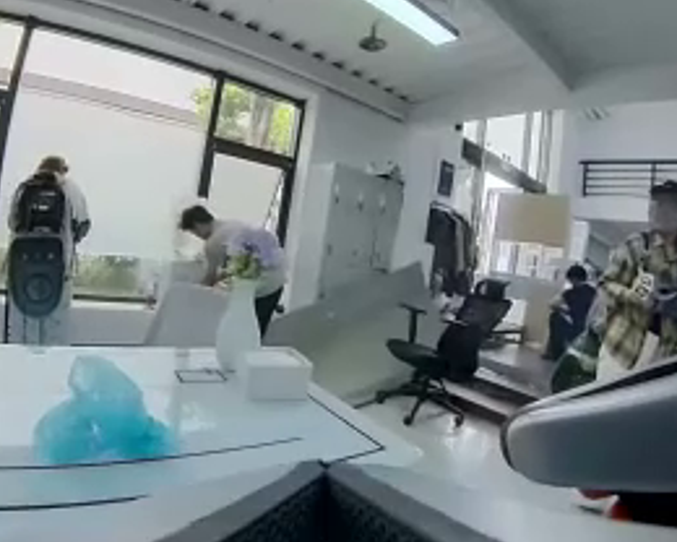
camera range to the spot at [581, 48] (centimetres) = 258.6
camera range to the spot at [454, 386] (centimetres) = 316.8
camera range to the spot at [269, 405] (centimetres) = 69.3
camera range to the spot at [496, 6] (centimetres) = 214.7
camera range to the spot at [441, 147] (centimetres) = 501.0
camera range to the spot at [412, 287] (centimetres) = 397.1
